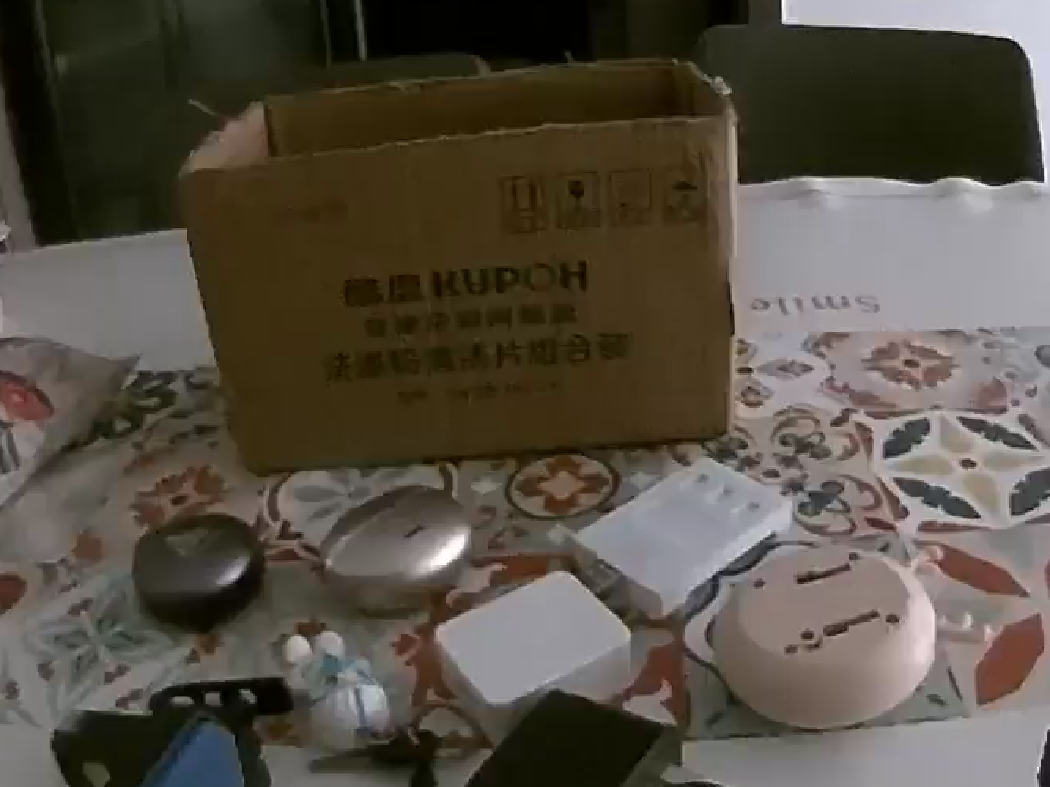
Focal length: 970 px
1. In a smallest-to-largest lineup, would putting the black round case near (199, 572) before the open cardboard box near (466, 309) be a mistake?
No
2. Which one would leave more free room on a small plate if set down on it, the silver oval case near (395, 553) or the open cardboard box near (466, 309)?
The silver oval case
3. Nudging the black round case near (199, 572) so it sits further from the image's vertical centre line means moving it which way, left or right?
Left
